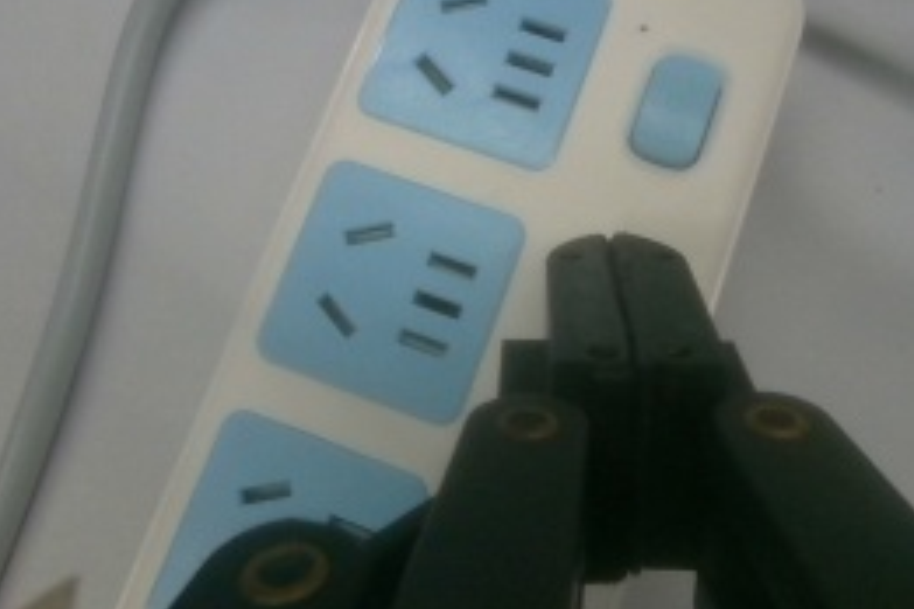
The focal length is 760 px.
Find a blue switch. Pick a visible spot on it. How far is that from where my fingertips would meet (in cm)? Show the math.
Where the fingertips would meet: at (601, 289), depth ≈ 11.2 cm
Blue switch: at (674, 110), depth ≈ 12.3 cm
Ahead = object depth - fingertip depth = 12.3 - 11.2 = 1.1 cm
Right of the fingertips ≈ 1.3 cm
Down from the fingertips ≈ -2.8 cm
Straight-line distance = sqrt(ahead^2 + right^2 + down^2) = sqrt(1.1^2 + 1.3^2 + (-2.8)^2) = 3.3 cm
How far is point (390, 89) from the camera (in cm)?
12.6
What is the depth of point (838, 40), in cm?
15.6
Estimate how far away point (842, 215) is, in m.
0.149
